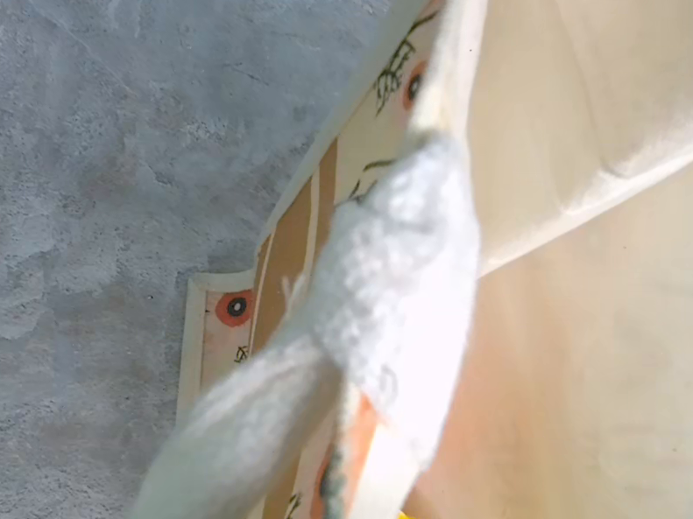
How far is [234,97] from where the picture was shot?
42.0 centimetres

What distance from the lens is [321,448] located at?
0.08 meters

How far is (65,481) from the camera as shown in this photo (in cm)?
28.3

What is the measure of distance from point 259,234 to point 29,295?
14.1cm

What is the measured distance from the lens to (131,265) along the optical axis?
1.126ft

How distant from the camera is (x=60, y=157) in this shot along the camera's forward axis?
35.3cm

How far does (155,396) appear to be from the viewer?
1.045 feet

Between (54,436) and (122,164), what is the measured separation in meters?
0.16

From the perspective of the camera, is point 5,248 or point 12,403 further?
point 5,248

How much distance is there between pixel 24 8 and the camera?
0.38 m

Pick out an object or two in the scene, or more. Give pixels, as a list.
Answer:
- white rope handle (208, 476)

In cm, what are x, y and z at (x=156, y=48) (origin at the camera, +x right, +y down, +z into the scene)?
(-12.9, -12.8, 41.0)

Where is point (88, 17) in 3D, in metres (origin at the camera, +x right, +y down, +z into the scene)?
(-0.169, -0.143, 0.399)

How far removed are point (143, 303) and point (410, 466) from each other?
0.28m

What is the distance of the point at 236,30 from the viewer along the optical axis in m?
0.44

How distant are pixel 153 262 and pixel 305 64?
0.19 m
